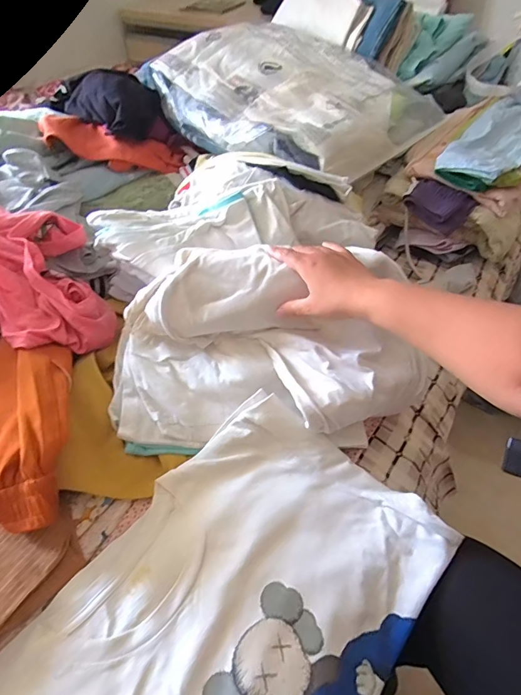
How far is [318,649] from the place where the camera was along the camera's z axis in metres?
0.388

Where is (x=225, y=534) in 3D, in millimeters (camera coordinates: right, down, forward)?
(-38, 203, 443)

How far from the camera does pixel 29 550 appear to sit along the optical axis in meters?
0.403

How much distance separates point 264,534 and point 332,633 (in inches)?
4.37

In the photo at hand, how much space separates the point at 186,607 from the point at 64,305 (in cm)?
38.3

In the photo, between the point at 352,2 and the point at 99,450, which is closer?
the point at 99,450

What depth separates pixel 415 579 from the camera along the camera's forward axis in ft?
1.445

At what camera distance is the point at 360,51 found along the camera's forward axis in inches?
33.82

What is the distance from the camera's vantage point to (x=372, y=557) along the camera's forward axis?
44.6cm

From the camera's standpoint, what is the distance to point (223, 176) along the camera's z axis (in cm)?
63.3

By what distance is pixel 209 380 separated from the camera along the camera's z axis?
51.9cm

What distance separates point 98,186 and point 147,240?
39.6 cm

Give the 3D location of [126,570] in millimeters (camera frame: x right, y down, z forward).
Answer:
(-137, 226, 416)

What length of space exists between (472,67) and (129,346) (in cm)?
98.1

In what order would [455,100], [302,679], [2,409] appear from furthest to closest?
[455,100] → [2,409] → [302,679]

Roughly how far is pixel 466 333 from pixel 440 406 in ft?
0.939

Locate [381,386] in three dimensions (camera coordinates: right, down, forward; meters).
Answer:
(0.142, 0.046, 0.479)

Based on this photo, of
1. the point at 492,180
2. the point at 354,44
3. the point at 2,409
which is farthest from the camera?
the point at 354,44

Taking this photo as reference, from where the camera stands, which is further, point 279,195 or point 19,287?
point 279,195

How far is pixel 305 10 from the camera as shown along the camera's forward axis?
947mm

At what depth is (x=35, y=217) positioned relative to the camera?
59.3 centimetres

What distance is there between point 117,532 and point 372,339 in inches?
14.50
